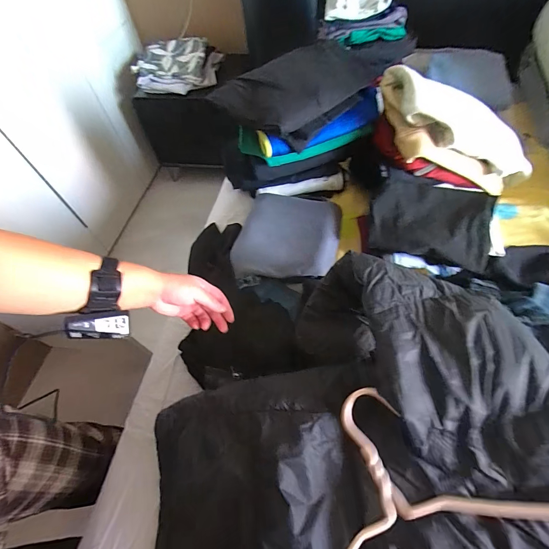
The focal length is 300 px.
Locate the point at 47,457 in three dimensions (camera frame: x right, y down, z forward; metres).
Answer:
(-0.370, 0.298, 0.496)

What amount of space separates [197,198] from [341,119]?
1.10 metres

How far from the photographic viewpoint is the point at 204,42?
1362 millimetres

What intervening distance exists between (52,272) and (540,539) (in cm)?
58.5

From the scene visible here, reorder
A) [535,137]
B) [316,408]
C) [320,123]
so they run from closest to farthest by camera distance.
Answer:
[316,408]
[320,123]
[535,137]

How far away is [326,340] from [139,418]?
1.260 ft

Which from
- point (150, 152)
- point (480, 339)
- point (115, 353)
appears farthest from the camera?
point (150, 152)

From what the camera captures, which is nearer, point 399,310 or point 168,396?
point 399,310

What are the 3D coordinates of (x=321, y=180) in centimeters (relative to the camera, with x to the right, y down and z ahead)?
(12.1, -24.1, 78.4)

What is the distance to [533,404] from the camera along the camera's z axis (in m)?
0.30

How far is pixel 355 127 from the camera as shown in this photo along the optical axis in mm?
665

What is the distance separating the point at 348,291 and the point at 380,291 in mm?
87

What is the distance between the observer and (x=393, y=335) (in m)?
0.34

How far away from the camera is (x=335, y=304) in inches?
18.38

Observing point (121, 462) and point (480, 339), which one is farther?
point (121, 462)

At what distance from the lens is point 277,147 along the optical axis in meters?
0.65

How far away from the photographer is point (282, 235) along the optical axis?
26.92 inches

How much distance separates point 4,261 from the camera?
31.7 cm

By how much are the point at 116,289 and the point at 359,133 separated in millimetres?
591

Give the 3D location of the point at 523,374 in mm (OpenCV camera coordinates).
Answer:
(252, 101, 307)

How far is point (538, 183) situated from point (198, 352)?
0.91 m

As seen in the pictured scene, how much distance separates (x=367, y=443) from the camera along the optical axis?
0.32 meters

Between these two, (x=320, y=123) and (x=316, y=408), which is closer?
(x=316, y=408)
